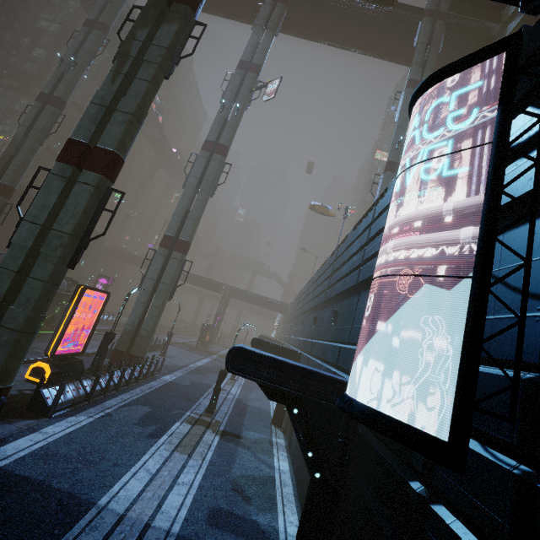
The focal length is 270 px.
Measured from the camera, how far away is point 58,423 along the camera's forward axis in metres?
10.0

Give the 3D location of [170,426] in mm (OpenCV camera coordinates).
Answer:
(-4704, 7364, 12703)

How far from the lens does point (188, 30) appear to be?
12344 mm

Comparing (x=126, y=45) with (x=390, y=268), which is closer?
(x=390, y=268)

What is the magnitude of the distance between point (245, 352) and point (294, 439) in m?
9.64

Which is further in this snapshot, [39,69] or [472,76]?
[39,69]

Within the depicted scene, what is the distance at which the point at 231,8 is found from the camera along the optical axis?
109ft

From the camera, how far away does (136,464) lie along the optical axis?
29.9 ft

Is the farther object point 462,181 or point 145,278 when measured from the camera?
point 145,278

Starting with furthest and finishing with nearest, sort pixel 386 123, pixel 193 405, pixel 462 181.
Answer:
pixel 386 123
pixel 193 405
pixel 462 181

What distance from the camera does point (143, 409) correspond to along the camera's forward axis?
13.6 m

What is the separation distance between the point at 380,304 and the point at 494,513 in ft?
18.7

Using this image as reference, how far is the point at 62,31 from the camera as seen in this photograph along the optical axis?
48.2 meters

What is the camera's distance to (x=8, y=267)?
948cm

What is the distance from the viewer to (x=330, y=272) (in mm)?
17641

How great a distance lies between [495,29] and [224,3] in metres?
30.3

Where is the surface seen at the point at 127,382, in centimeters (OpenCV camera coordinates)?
(-838, 664, 1592)

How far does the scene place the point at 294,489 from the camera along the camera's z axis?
35.3 feet

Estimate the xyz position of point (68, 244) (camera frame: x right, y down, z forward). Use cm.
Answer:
(-725, -93, 973)

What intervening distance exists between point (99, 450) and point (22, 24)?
76994 millimetres

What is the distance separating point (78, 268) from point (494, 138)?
2357 inches

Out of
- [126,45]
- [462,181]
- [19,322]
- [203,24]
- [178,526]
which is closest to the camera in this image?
[462,181]

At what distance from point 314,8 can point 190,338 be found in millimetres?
60010
